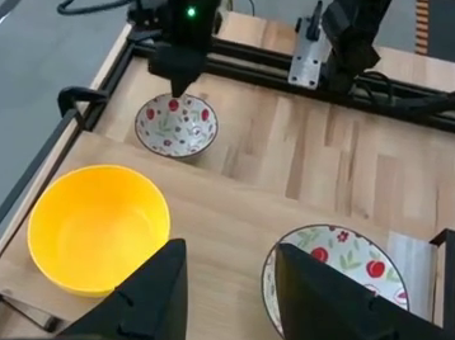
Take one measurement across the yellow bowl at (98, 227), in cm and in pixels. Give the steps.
Real span ~ 12.8 cm
Edges: (42, 272), (147, 178)
Span in pixels = sqrt((147 - 42)**2 + (272 - 178)**2) = 141 px
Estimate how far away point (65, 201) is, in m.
0.40
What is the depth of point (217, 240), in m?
0.44
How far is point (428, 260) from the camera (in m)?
0.43
